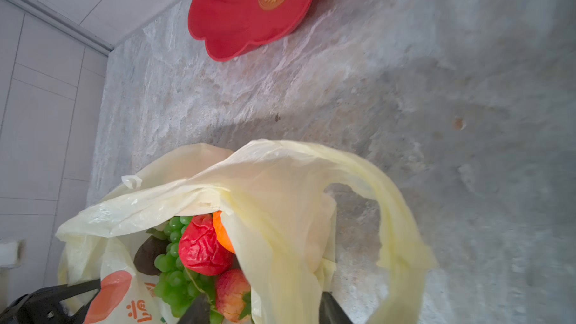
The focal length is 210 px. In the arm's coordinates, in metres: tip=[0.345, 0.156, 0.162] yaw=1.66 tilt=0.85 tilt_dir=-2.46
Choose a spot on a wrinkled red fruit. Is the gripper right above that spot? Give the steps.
Wrinkled red fruit: at (205, 256)
Going straight down, the gripper lands at: (341, 262)
Gap right in the image: about -0.133 m
Gap up in the image: about 0.002 m
Image right, in the arm's axes = (cos(yaw), sin(yaw)) = (cos(1.66), sin(1.66)) = (-0.089, 0.996)
Image up, in the arm's axes = (-sin(yaw), cos(yaw)) = (-0.996, -0.089)
Move = gap right * image right + gap up * image up = -0.133 * (-0.089, 0.996) + 0.002 * (-0.996, -0.089) = (0.010, -0.133) m
Goal = tip + move = (0.345, 0.156) + (0.010, -0.133) = (0.355, 0.023) m
Length of the move = sqrt(0.010^2 + (-0.133)^2) = 0.133 m
Lined up (within 0.02 m)? 0.133 >= 0.02, so no
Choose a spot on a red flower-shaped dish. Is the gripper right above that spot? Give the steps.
Red flower-shaped dish: at (243, 11)
Going straight down, the gripper lands at: (341, 262)
Gap right in the image: about -0.119 m
Gap up in the image: about 0.340 m
Image right, in the arm's axes = (cos(yaw), sin(yaw)) = (cos(1.66), sin(1.66)) = (-0.089, 0.996)
Image up, in the arm's axes = (-sin(yaw), cos(yaw)) = (-0.996, -0.089)
Move = gap right * image right + gap up * image up = -0.119 * (-0.089, 0.996) + 0.340 * (-0.996, -0.089) = (-0.328, -0.149) m
Goal = tip + move = (0.345, 0.156) + (-0.328, -0.149) = (0.017, 0.007) m
Length of the move = sqrt((-0.328)^2 + (-0.149)^2) = 0.360 m
Lined up (within 0.02 m)? 0.360 >= 0.02, so no
